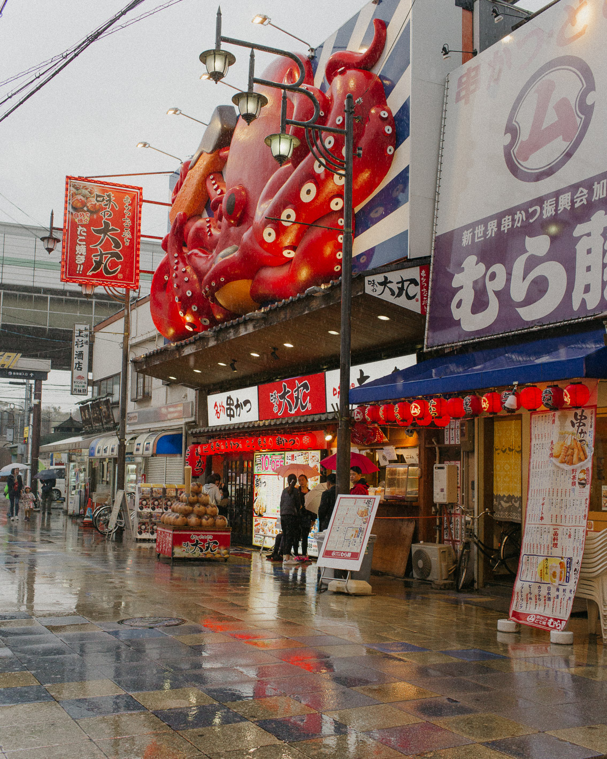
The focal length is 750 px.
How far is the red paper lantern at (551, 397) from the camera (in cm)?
943.8
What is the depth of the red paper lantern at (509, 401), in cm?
1025.0
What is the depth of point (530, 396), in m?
9.961
